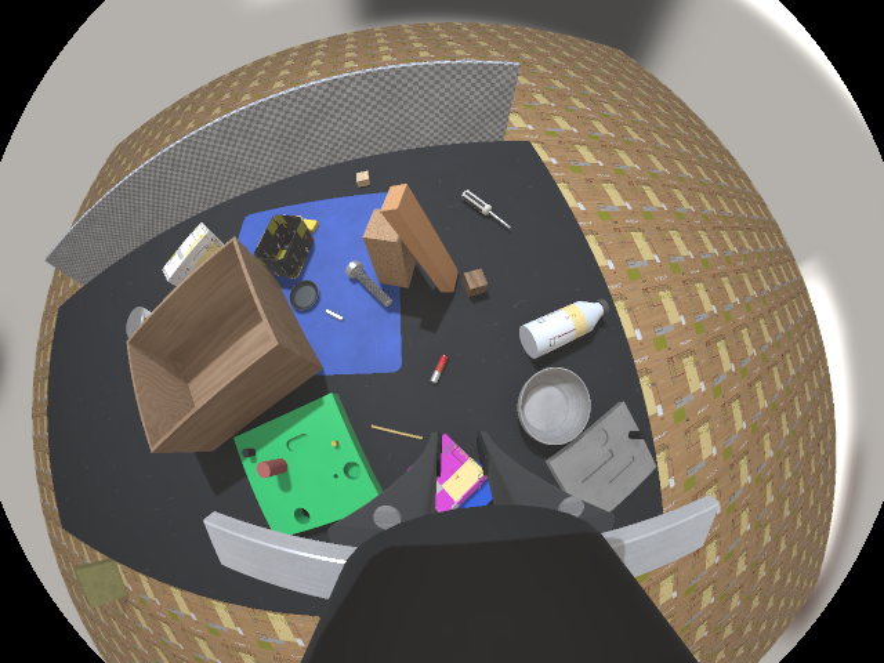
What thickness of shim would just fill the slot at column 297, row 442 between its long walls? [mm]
19

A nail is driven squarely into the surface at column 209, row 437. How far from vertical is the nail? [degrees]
90

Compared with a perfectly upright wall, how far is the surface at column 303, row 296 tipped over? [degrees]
88

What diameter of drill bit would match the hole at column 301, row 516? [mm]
27

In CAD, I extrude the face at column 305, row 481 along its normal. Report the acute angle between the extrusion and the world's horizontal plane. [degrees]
90

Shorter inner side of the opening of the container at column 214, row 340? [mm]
190

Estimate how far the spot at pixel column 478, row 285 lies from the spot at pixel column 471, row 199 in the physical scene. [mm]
195

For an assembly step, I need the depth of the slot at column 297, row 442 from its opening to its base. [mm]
7

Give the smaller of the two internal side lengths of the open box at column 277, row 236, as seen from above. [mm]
68

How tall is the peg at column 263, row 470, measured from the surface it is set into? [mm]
54

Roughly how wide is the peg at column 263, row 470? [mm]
23

